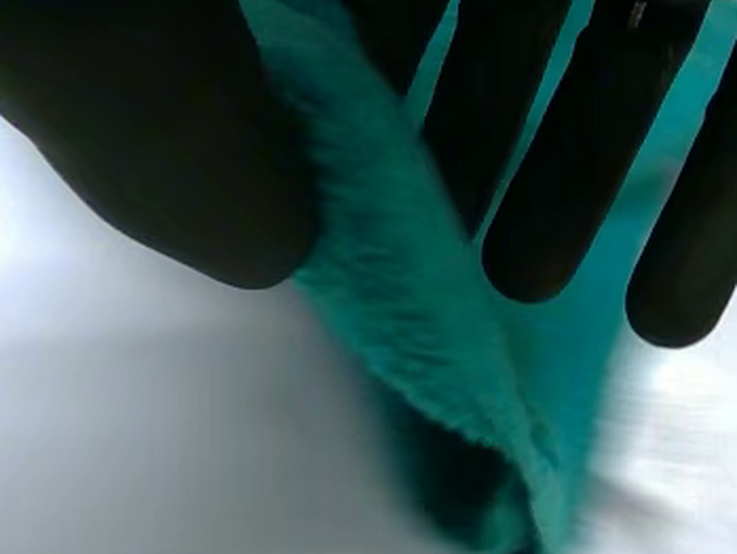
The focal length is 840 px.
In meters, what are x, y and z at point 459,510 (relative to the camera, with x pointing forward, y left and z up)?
(0.238, -0.026, -0.068)

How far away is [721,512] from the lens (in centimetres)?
29.9

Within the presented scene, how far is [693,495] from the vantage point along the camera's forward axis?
11.65 inches

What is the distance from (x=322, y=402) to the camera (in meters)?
0.23

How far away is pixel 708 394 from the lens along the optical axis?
332 mm

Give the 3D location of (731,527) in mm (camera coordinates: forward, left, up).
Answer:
(298, -136, -94)

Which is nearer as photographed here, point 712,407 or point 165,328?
point 165,328

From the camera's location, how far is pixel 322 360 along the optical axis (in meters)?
0.24

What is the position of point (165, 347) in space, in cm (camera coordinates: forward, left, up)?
(22.3, 5.3, -1.9)

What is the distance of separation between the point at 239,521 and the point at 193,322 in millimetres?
56

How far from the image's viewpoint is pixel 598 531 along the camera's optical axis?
263mm

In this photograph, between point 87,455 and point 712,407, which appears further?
point 712,407

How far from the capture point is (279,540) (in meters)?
0.21

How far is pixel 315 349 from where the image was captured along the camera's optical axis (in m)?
0.24

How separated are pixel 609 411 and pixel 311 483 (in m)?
0.13

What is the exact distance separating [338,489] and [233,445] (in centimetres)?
3.1

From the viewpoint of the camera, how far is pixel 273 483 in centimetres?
21.6

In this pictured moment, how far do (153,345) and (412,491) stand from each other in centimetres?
8.2

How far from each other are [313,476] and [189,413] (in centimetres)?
3.7
